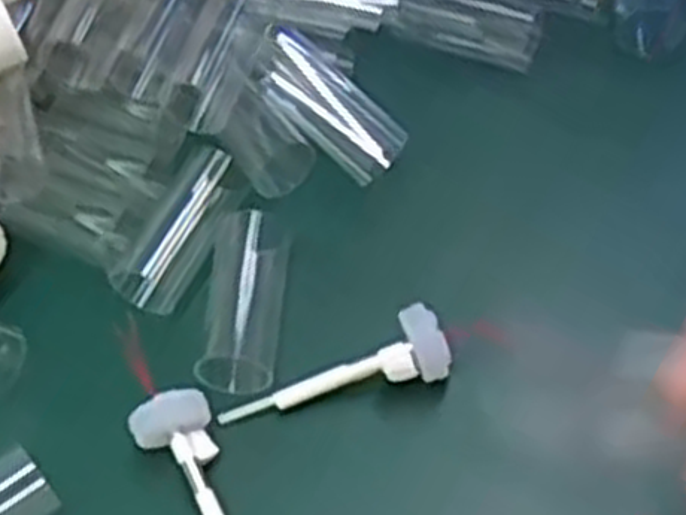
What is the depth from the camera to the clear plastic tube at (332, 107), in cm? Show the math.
Edges: (263, 43), (389, 169)
True size across the view ≈ 5.4 cm
Apparent size = √((389 - 263)² + (169 - 43)²) = 178 px
Focal length ≈ 1150 px
Distance from the camera = focal length × true size / apparent size = 1150 × 5.4 / 178 = 34.9 cm
